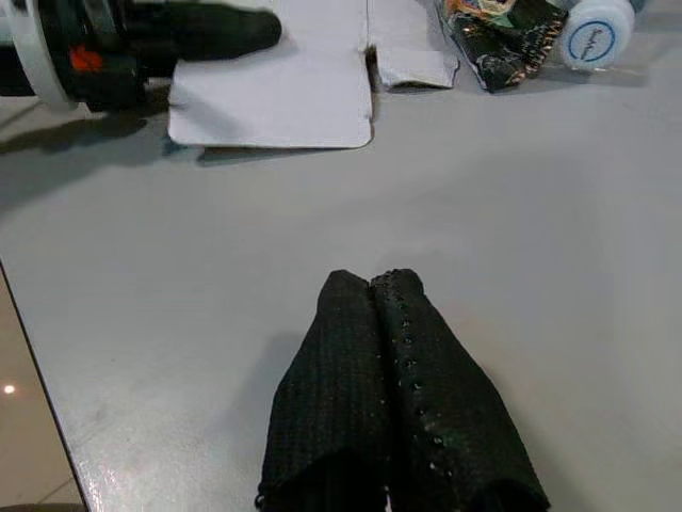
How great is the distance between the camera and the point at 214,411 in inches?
4.92

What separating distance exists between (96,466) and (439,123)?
0.187 meters

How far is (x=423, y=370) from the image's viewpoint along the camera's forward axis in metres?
0.064

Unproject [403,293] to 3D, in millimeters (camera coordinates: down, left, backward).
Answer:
(8, -12, -81)

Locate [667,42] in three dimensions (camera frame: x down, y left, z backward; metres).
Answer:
(-0.114, -0.180, -0.232)

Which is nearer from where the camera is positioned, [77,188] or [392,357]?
[392,357]

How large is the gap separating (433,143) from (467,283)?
7.8 centimetres

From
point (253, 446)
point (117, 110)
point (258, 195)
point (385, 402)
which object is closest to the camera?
point (385, 402)

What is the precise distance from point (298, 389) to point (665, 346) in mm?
117

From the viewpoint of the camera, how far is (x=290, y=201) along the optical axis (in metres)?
0.178

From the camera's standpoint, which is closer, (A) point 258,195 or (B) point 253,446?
(B) point 253,446

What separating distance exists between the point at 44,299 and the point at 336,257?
10.8 cm

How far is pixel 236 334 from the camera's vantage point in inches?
5.54

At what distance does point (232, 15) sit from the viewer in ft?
0.706

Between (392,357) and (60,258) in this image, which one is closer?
(392,357)

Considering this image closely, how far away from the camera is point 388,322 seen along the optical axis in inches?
2.93

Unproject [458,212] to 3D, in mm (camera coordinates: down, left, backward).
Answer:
(-15, -46, -165)

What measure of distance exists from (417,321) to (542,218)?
4.32 inches

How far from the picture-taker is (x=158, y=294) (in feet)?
0.505

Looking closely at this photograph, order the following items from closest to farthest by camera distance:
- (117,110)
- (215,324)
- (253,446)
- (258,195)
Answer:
(253,446) < (215,324) < (258,195) < (117,110)

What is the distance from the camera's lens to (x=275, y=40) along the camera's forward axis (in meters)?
0.230

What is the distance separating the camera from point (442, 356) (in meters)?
0.067

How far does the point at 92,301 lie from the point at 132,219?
0.041 meters
